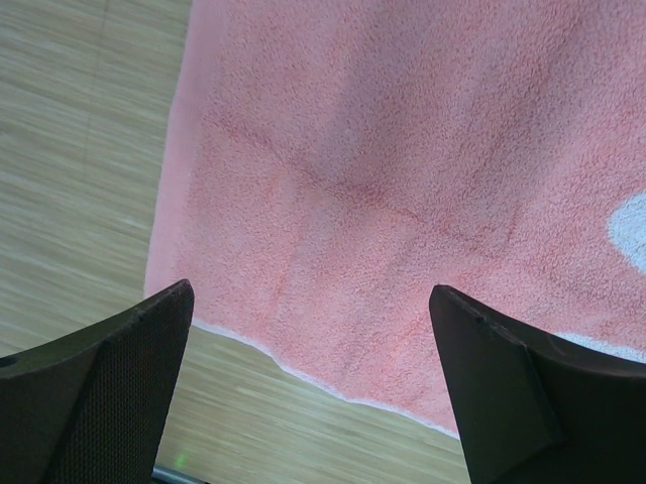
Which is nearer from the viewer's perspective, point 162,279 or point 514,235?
point 514,235

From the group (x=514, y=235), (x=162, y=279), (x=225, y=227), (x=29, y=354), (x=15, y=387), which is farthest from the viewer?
(x=162, y=279)

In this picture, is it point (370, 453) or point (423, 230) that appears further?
point (370, 453)

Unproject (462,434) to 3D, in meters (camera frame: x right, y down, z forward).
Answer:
(0.043, 0.058, 0.120)

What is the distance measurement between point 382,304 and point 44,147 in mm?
196

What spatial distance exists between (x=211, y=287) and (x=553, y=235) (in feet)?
0.59

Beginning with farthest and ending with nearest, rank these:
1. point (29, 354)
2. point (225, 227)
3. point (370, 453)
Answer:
point (370, 453)
point (225, 227)
point (29, 354)

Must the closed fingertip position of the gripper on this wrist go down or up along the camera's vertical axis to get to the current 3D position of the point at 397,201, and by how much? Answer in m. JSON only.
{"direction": "up", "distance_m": 0.039}

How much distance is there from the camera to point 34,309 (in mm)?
261

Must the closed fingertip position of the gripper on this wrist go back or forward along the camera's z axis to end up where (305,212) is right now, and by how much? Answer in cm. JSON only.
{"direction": "forward", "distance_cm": 4.8}

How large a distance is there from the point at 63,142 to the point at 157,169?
0.173ft

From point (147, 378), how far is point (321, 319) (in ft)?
0.41

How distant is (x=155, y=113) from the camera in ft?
0.62

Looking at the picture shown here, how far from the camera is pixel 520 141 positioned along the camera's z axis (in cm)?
16.6

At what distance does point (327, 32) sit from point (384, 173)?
6.4 cm

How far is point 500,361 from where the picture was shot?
96 millimetres

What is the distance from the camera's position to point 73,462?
76 millimetres

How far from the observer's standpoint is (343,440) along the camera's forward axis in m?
0.27

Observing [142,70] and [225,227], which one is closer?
[142,70]

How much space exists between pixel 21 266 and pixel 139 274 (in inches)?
3.24

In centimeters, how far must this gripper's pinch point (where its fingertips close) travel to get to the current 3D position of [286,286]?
7.2

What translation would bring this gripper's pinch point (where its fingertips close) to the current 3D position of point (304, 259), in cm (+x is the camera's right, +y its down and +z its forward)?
(-0.7, -1.0, 6.0)

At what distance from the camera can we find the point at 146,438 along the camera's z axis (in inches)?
4.30

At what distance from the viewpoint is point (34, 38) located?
181 mm

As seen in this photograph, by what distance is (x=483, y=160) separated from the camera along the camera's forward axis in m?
0.17

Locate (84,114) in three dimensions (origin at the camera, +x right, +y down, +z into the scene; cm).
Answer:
(-11.8, -6.4, 19.4)

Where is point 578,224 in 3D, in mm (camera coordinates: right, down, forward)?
(115, -9, 177)
